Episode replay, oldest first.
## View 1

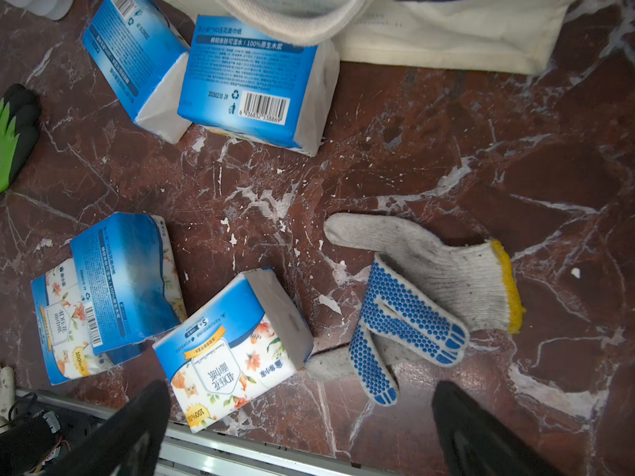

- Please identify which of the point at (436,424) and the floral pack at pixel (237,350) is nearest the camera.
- The point at (436,424).
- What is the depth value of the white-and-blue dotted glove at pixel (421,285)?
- Around 24.6 cm.
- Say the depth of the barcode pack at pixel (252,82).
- Around 22.5 cm.
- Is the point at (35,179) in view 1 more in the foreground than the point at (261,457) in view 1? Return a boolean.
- False
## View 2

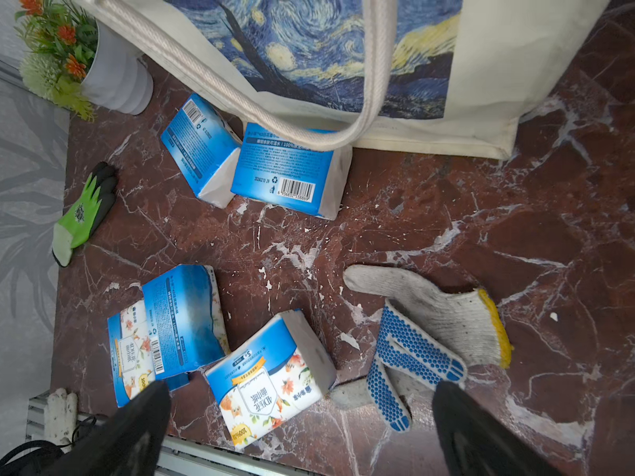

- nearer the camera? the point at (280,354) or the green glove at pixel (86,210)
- The point at (280,354).
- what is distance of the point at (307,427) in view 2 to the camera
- Around 34.6 cm.
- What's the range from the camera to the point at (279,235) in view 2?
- Around 39.1 cm.
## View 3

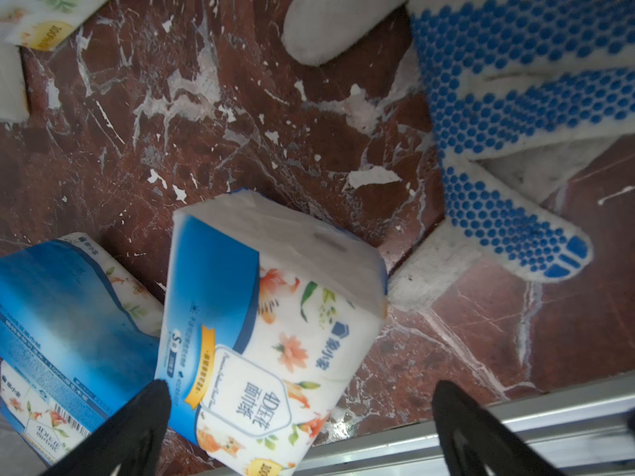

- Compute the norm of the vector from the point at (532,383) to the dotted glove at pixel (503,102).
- Around 14.8 cm.
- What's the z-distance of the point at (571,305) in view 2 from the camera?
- Around 27.0 cm.
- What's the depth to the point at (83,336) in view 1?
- Around 29.5 cm.
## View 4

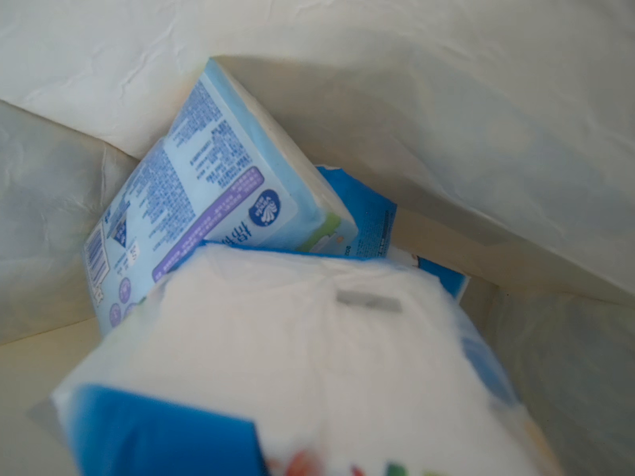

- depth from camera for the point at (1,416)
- Around 10.5 cm.
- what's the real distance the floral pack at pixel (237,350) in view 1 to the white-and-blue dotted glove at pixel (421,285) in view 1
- Around 17.2 cm.
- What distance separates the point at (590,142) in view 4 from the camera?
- Around 9.4 cm.
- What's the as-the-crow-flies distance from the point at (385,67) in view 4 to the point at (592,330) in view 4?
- Around 18.4 cm.
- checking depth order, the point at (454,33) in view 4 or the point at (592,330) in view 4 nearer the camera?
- The point at (454,33) in view 4.
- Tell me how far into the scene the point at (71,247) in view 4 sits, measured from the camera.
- Around 14.9 cm.
